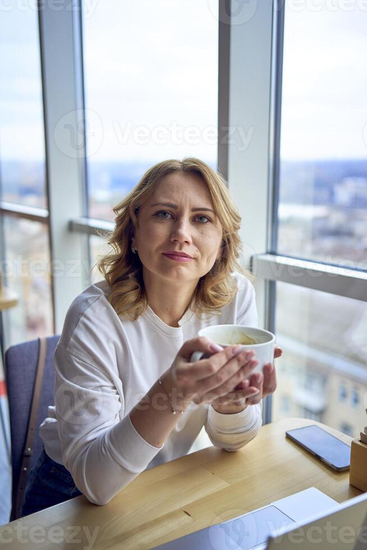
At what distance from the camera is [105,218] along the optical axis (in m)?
2.45

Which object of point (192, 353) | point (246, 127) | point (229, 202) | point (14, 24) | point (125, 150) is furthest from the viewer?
point (14, 24)

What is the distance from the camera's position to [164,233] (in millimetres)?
1164

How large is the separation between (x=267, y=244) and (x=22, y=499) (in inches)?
40.7

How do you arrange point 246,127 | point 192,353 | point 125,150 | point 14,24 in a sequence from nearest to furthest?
point 192,353 → point 246,127 → point 125,150 → point 14,24

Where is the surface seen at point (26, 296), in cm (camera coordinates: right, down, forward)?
(-101, 14, 329)

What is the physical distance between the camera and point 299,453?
1.13 m

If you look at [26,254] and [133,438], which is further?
[26,254]

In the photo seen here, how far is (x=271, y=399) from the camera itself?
1.81 m

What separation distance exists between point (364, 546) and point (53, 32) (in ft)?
7.98

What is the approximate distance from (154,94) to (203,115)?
1.16 feet

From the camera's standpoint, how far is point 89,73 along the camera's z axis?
2.44 metres

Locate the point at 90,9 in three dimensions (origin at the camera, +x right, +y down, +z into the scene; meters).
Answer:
(-0.42, -1.21, 2.33)

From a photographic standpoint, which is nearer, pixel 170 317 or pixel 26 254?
pixel 170 317

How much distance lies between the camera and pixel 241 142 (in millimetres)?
1530

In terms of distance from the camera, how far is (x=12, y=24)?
291 cm

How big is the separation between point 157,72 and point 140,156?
346 millimetres

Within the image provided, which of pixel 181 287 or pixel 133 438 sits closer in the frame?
pixel 133 438

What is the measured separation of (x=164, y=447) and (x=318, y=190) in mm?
862

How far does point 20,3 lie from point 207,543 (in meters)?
2.84

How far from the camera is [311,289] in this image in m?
1.51

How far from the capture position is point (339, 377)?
62.0 inches

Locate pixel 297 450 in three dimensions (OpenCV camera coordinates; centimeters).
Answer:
(25, 39, 114)
